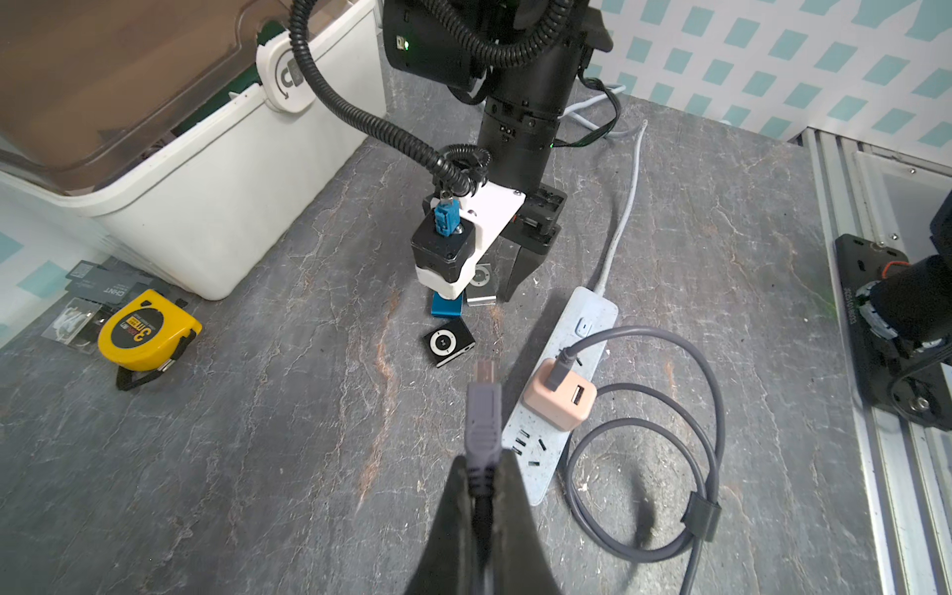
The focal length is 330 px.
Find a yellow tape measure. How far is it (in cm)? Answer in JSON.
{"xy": [147, 335], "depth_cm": 26.7}
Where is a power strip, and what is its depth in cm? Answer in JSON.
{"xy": [533, 439], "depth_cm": 24.6}
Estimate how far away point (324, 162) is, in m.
0.365
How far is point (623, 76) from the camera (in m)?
0.553
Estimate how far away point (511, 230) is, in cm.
26.1
